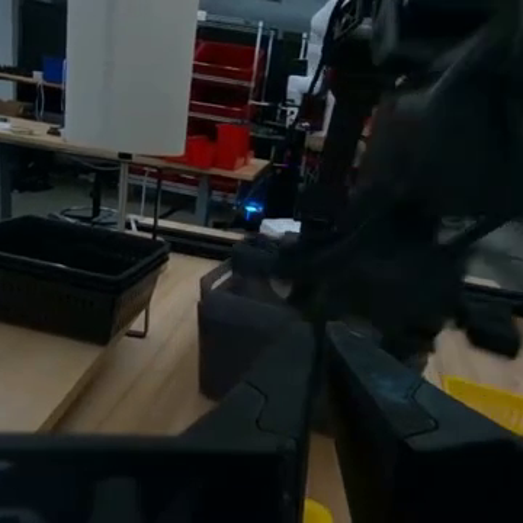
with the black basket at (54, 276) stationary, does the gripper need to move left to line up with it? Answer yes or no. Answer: Yes.
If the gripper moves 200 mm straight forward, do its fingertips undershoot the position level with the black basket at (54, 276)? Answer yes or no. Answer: Yes.
